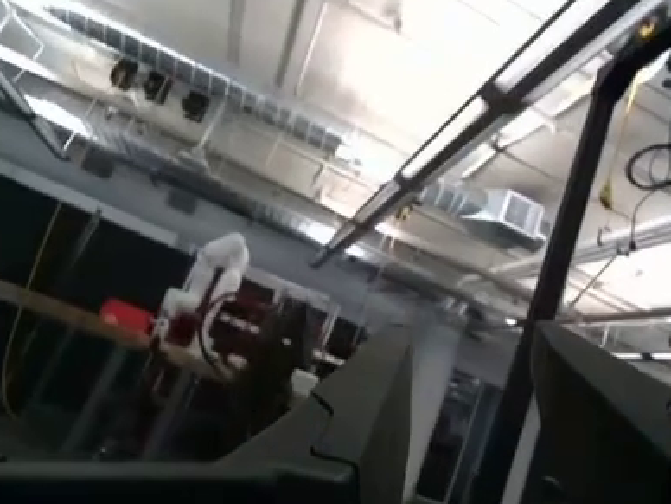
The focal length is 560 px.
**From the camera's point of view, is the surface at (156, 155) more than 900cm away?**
No.

